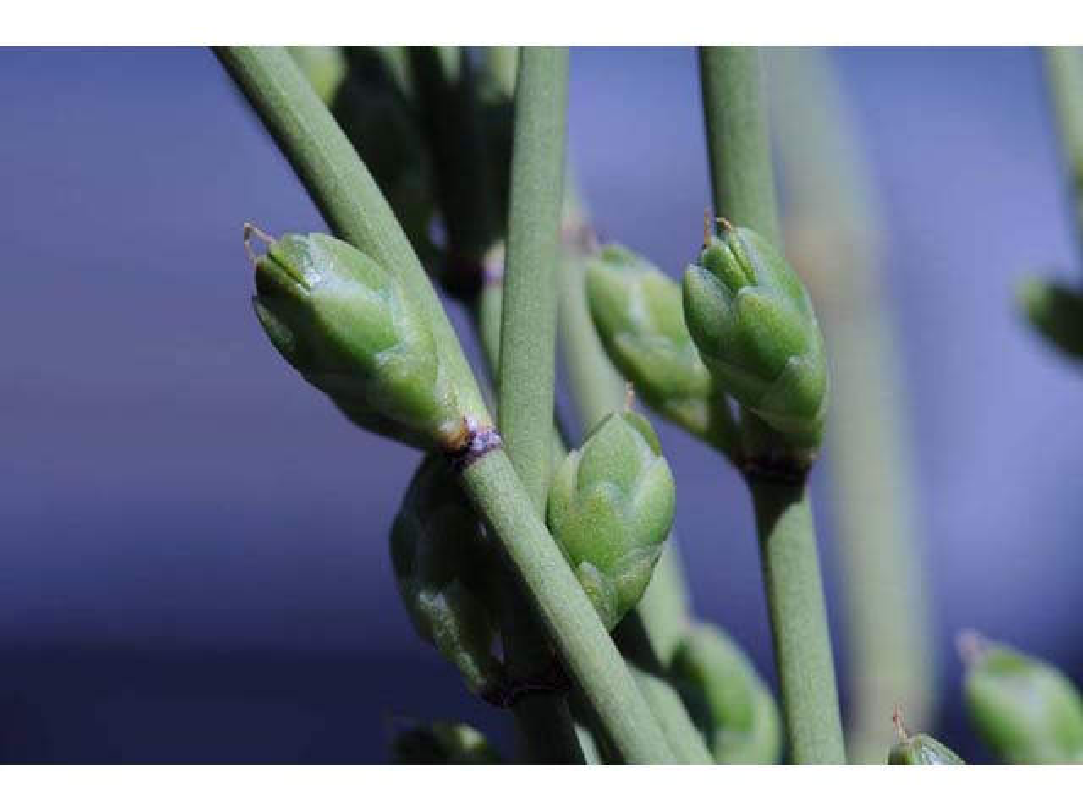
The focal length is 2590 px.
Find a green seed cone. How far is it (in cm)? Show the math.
Pixel: (447, 574)
Opposite edges: (422, 462), (478, 692)
Apparent size = sqrt((478 - 422)^2 + (692 - 462)^2) = 237 px
Physical size: about 1.0 cm
Distance = focal length * physical size / apparent size = 2590 * 1.0 / 237 = 10.9 cm
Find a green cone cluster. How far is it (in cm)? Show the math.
Pixel: (760, 335)
Opposite edges: (714, 237), (813, 455)
Apparent size = sqrt((813 - 714)^2 + (455 - 237)^2) = 239 px
Physical size: about 1.1 cm
Distance = focal length * physical size / apparent size = 2590 * 1.1 / 239 = 11.9 cm
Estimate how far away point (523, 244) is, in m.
0.114
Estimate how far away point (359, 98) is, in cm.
13.3
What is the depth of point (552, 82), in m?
0.117
